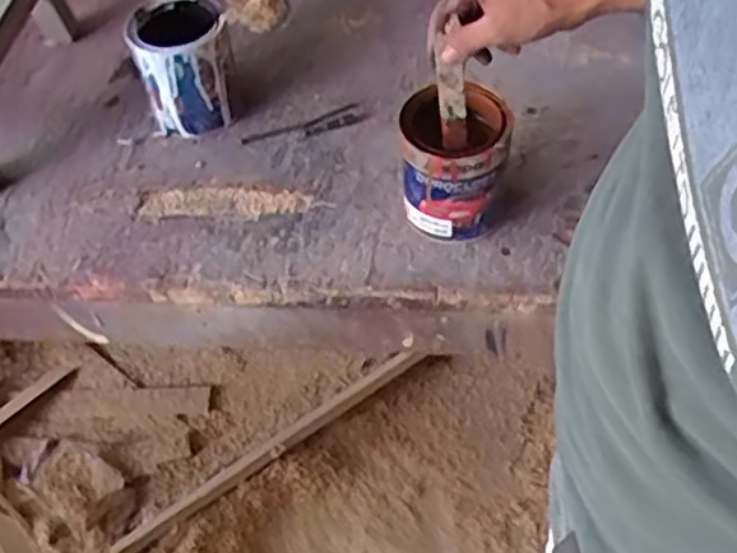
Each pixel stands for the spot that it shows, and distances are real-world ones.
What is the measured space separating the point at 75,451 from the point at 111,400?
0.449ft

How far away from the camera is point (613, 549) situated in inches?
16.70

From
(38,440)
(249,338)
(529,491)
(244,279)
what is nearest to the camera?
(244,279)

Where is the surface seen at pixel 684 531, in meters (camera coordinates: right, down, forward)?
(0.131, 0.106, 0.340)

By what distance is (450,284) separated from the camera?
83.3 centimetres

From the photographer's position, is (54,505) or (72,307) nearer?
(72,307)

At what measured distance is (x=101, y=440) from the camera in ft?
5.359

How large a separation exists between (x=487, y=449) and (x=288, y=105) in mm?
833

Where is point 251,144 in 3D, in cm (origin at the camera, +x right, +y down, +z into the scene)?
(-13.9, -15.7, 97.2)

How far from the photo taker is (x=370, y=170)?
3.045 feet

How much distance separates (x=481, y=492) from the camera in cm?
149.9

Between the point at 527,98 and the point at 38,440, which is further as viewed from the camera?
the point at 38,440

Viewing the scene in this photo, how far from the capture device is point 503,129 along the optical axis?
782 millimetres

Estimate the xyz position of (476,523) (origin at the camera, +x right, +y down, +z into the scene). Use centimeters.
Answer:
(19.4, 44.5, 146.8)

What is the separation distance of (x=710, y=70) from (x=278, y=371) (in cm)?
148.2

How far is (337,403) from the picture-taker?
5.255ft

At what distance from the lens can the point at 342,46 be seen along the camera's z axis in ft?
3.629

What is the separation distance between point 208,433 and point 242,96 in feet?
2.659

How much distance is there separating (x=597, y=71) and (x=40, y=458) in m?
1.266

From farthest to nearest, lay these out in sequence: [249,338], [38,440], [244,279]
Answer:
[38,440] > [249,338] > [244,279]

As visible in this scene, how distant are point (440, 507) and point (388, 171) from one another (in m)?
0.795

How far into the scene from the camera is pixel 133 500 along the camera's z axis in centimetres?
151.3
